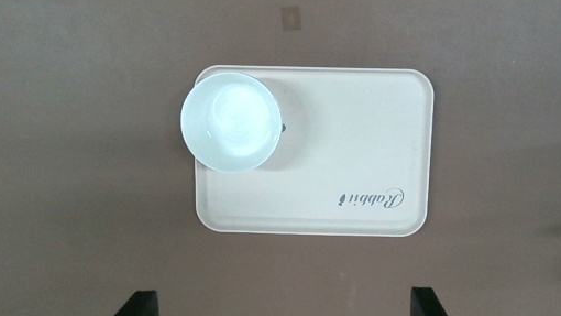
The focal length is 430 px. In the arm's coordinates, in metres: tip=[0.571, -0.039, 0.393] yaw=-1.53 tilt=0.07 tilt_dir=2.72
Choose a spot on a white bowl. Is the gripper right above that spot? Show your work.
White bowl: at (230, 123)
Spot straight below the gripper: (315, 138)
Error right in the picture ≈ -0.107 m
Error up in the picture ≈ 0.022 m
Picture right, in the arm's axes = (cos(yaw), sin(yaw)) = (cos(-1.53), sin(-1.53)) = (0.041, -0.999)
Picture up, in the arm's axes = (-sin(yaw), cos(yaw)) = (0.999, 0.041)
Move = error right * picture right + error up * picture up = -0.107 * (0.041, -0.999) + 0.022 * (0.999, 0.041) = (0.018, 0.108) m
Target = tip + move = (0.571, -0.039) + (0.018, 0.108) = (0.589, 0.069) m
Distance to move = sqrt(0.018^2 + 0.108^2) = 0.109 m
Lined up (within 0.02 m)? 0.109 >= 0.02, so no
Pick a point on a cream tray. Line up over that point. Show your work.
Cream tray: at (399, 153)
Spot straight below the gripper: (315, 138)
Error right in the picture ≈ 0.110 m
Error up in the picture ≈ -0.022 m
Picture right, in the arm's axes = (cos(yaw), sin(yaw)) = (cos(-1.53), sin(-1.53)) = (0.041, -0.999)
Picture up, in the arm's axes = (-sin(yaw), cos(yaw)) = (0.999, 0.041)
Move = error right * picture right + error up * picture up = 0.110 * (0.041, -0.999) + (-0.022) * (0.999, 0.041) = (-0.017, -0.111) m
Target = tip + move = (0.571, -0.039) + (-0.017, -0.111) = (0.554, -0.150) m
Distance to move = sqrt((-0.017)^2 + (-0.111)^2) = 0.112 m
Already lined up (within 0.02 m)? 0.112 >= 0.02, so no
